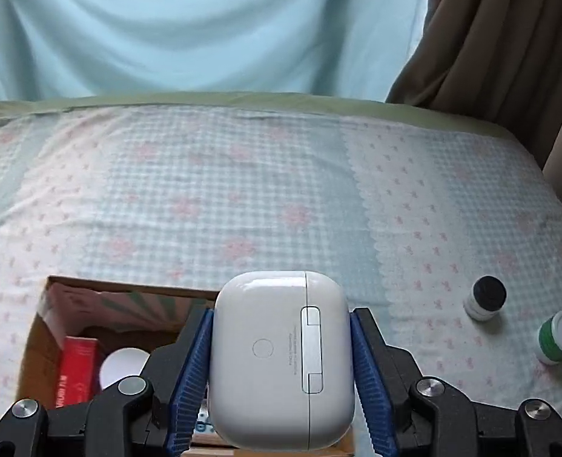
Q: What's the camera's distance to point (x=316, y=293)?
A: roughly 10.5cm
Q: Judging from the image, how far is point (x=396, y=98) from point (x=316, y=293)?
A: roughly 90.4cm
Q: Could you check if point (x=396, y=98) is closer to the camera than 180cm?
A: yes
